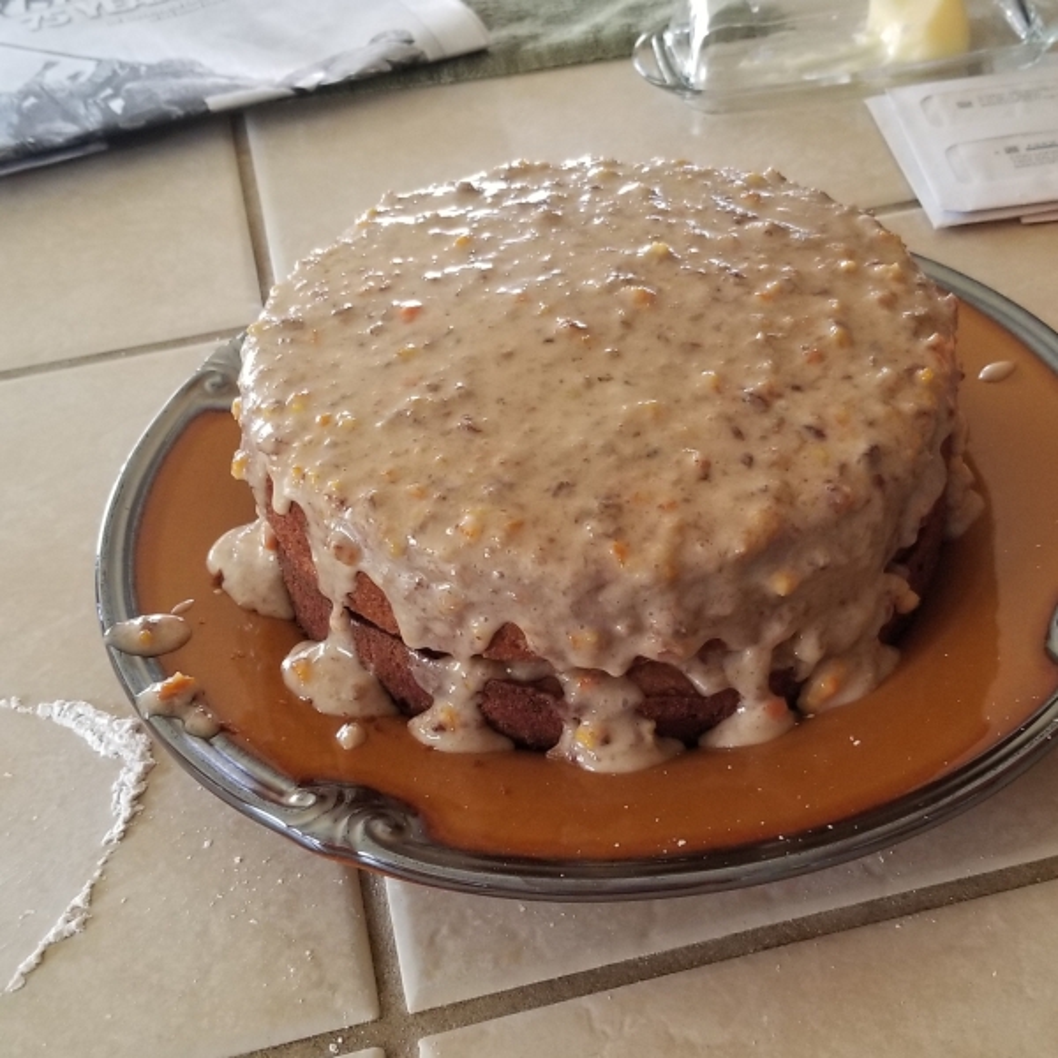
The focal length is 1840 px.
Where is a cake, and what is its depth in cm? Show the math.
Pixel: (596, 461)
Edges: (210, 556), (956, 418)
Span in the image = √((956 - 210)² + (556 - 418)²) = 759 px
Actual span ≈ 23.5 cm
Distance = focal length × actual span / span in the image = 1840 × 23.5 / 759 = 57.0 cm
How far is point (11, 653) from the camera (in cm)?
64.5
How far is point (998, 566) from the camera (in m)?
0.587
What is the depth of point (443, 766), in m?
0.563
